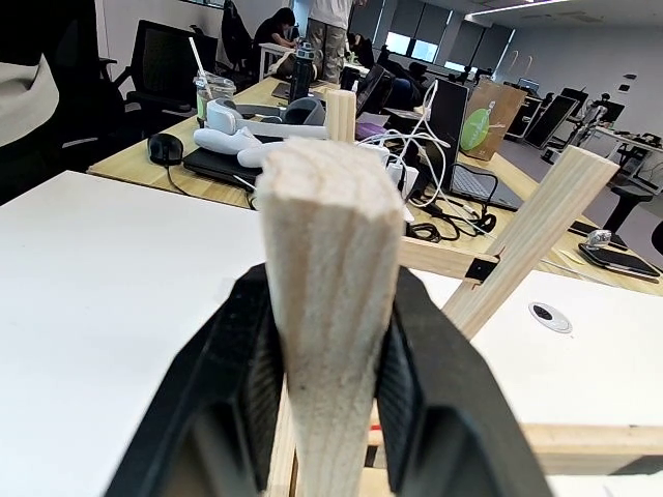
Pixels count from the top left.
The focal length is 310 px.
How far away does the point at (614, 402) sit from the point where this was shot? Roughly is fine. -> about 35 centimetres
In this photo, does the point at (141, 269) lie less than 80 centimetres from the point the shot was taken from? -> yes
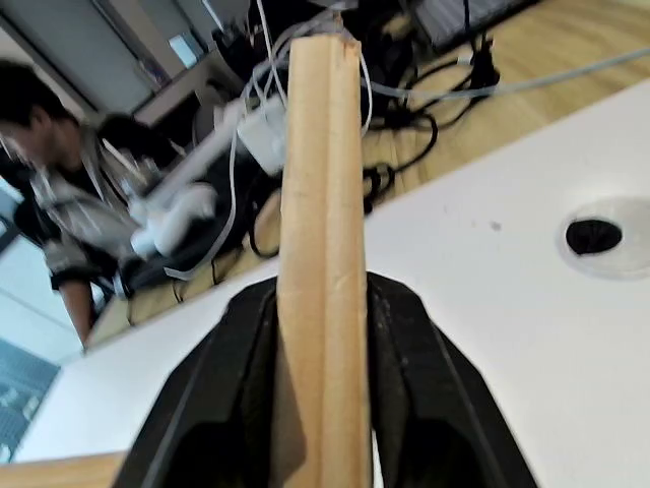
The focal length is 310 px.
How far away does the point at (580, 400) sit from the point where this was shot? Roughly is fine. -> about 14 centimetres
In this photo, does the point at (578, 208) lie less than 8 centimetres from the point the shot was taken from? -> no
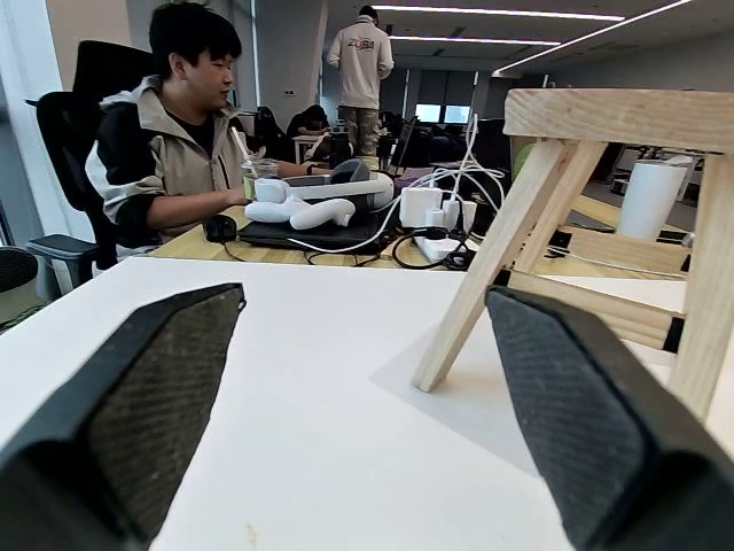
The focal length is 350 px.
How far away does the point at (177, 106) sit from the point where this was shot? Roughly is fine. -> about 91 centimetres
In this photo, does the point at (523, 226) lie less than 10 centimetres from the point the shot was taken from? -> no
